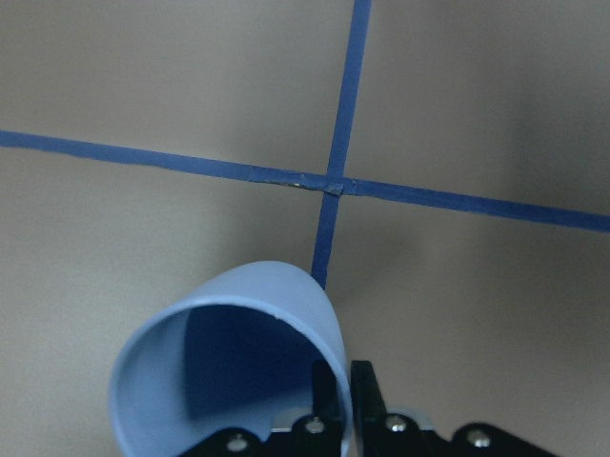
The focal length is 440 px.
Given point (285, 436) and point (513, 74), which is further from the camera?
point (513, 74)

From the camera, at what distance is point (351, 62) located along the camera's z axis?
262 mm

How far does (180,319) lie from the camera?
0.620 feet

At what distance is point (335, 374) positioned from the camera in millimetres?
139

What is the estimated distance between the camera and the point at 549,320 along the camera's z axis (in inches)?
10.41

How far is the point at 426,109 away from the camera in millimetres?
263

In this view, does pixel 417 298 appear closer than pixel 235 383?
No

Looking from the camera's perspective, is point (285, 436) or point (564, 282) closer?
point (285, 436)

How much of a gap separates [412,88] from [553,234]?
12.1 cm

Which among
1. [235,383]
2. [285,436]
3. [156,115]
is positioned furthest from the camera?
[156,115]

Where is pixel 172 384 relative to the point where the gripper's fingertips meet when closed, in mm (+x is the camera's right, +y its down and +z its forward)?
(-66, 4, 15)

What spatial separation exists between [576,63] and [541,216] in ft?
0.31

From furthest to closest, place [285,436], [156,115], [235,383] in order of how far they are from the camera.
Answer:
[156,115] > [235,383] > [285,436]

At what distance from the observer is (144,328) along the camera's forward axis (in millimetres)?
146

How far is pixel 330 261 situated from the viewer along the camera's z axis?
0.26m

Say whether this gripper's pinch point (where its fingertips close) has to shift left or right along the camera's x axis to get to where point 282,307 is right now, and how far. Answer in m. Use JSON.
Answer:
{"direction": "left", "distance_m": 0.021}

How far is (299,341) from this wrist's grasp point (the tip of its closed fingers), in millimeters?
88

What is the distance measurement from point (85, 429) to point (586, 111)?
35.7 centimetres

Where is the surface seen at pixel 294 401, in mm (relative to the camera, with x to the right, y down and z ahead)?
(-6, 77, 199)

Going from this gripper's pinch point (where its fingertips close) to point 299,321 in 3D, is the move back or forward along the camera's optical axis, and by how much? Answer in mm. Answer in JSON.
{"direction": "back", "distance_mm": 20}

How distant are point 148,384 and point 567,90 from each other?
274 mm

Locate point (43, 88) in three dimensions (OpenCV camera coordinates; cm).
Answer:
(-15.7, -8.5, 26.2)

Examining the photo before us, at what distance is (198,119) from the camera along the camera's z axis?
263 millimetres

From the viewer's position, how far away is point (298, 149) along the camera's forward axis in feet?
0.86

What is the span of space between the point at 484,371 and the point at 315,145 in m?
0.17

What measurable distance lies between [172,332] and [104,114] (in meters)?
0.15

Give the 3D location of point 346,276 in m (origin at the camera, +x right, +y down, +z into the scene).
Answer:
(0.023, 0.028, 0.264)
